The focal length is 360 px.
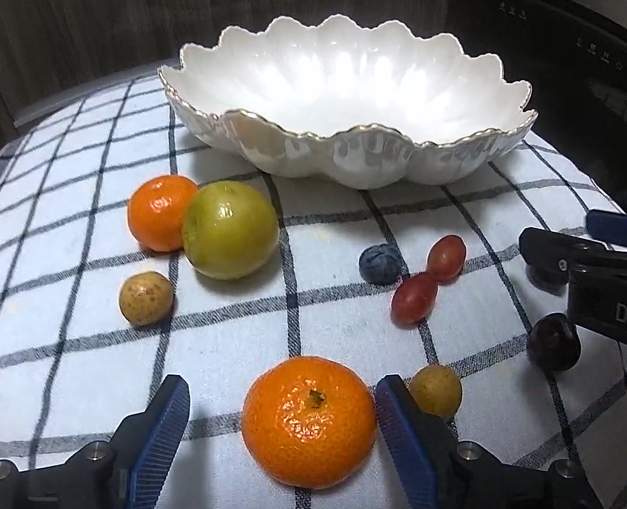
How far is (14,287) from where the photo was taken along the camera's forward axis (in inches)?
6.58

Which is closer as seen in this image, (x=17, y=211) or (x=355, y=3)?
(x=17, y=211)

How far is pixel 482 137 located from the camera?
0.523 feet

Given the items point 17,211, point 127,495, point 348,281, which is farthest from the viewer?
point 17,211

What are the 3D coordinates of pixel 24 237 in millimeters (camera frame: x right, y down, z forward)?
(-206, -18, 196)

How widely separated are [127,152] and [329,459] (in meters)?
0.280

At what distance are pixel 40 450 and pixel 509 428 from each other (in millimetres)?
210

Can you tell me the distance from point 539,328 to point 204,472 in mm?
160

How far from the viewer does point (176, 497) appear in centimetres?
10.4

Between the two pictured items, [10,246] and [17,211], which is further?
[17,211]

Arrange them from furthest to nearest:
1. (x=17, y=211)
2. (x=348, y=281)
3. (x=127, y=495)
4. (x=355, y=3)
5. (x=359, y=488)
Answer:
(x=355, y=3)
(x=17, y=211)
(x=348, y=281)
(x=359, y=488)
(x=127, y=495)

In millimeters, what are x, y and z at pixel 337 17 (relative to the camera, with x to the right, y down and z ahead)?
(32, -267, 338)

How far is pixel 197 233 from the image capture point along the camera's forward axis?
154mm

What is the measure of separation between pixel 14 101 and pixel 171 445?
820 millimetres

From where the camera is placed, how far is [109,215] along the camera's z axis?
0.211m

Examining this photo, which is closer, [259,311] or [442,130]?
[259,311]

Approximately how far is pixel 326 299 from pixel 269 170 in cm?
8.2

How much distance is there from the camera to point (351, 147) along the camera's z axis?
0.535 ft

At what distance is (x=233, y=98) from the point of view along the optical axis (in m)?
0.297

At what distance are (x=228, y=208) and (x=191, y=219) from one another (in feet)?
0.062

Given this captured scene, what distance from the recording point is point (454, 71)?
0.982 ft

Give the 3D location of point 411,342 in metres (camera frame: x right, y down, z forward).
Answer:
(0.045, 0.039, 0.156)

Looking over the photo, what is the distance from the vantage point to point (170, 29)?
566 millimetres
